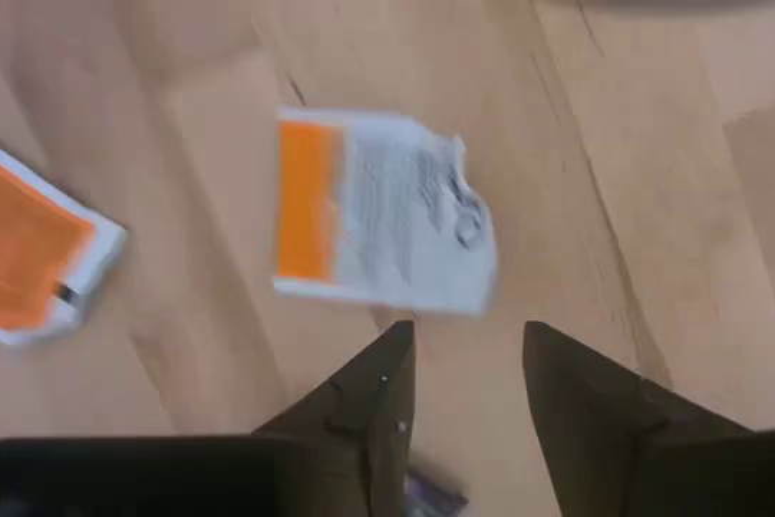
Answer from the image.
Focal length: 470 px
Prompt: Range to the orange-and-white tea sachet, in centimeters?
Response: That's 16.0 cm.

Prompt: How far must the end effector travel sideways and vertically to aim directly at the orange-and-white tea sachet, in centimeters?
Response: 2.9 cm to the left and 1.4 cm up, then it's aligned.

